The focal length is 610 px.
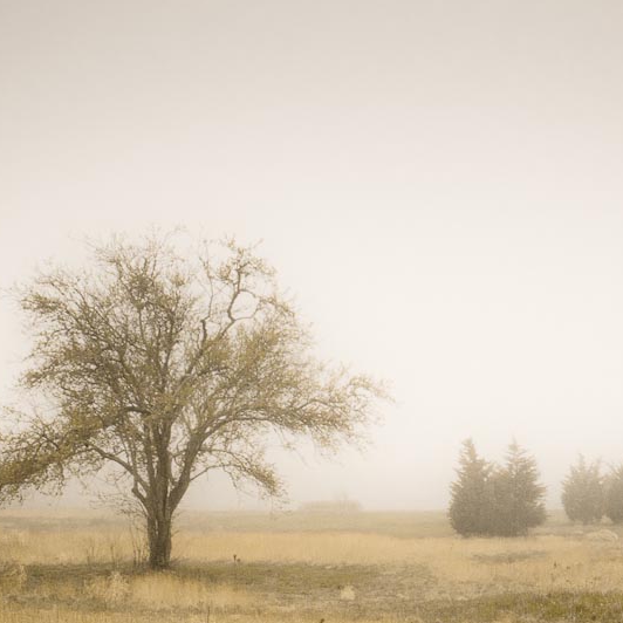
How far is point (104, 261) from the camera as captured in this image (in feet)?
62.7

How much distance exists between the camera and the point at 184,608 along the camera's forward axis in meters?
12.5

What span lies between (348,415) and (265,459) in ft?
9.78

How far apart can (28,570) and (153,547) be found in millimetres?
3335

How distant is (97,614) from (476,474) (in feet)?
92.4

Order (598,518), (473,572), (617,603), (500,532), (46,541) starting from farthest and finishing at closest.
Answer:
1. (598,518)
2. (500,532)
3. (46,541)
4. (473,572)
5. (617,603)

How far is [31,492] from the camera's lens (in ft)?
67.5

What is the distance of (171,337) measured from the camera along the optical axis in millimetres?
19101

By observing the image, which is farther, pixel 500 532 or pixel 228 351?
pixel 500 532

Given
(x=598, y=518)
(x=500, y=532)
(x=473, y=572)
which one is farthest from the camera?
(x=598, y=518)

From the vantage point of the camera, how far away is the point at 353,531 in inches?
1333

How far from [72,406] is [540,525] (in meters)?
31.3

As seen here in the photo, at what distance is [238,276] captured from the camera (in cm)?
1940

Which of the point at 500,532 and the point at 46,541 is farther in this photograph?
the point at 500,532

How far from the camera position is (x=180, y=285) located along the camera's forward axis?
18.9 metres

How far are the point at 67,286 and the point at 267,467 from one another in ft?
26.1

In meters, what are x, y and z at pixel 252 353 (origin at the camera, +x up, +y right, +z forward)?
(-1.37, -1.69, 18.46)

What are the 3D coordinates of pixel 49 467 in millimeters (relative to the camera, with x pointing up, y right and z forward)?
(-4579, -7348, 17912)

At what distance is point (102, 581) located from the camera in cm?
1524

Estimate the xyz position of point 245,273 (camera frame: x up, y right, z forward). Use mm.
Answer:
(1065, -1967, 19433)

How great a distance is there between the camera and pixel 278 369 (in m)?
19.1

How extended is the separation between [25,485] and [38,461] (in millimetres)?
1635

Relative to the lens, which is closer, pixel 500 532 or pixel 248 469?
pixel 248 469
